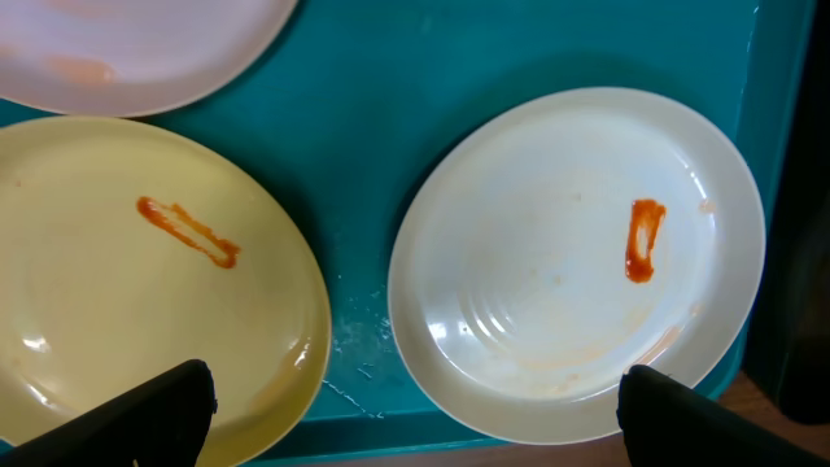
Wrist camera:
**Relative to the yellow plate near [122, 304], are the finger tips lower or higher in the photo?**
lower

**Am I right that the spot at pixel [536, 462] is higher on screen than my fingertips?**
no

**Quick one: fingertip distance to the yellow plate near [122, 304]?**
18.5 centimetres

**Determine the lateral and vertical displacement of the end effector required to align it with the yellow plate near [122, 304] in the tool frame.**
14.6 centimetres left, then 5.0 centimetres down

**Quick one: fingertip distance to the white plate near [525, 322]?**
14.6 centimetres

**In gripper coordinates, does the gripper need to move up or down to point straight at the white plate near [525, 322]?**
down

